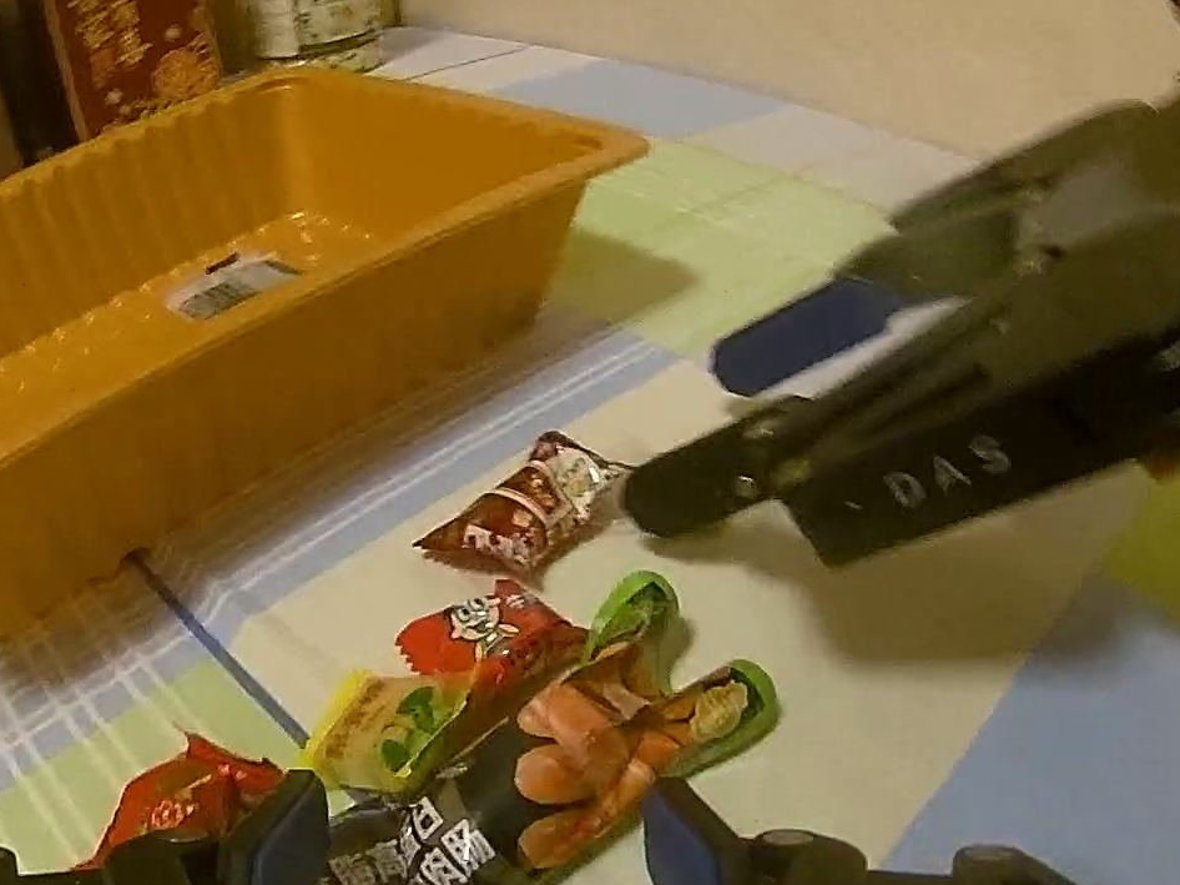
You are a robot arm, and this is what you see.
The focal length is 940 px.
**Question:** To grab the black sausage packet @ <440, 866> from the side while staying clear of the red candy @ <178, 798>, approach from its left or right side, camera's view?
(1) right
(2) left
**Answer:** 1

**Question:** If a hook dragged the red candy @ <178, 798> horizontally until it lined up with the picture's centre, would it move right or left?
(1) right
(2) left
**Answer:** 1

